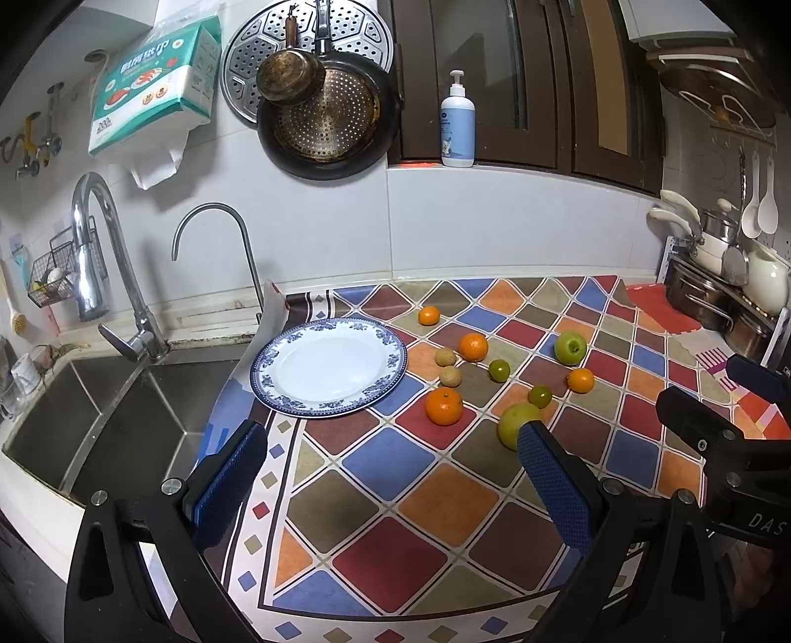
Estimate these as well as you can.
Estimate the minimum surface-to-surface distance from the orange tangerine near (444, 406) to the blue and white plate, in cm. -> 5.7
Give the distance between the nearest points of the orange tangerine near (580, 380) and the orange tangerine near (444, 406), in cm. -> 15.3
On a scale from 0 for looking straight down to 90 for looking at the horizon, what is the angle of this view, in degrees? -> 60
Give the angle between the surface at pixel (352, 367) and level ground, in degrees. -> 2
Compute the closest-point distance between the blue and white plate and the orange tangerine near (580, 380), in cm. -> 21.4
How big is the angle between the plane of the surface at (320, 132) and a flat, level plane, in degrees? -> 85
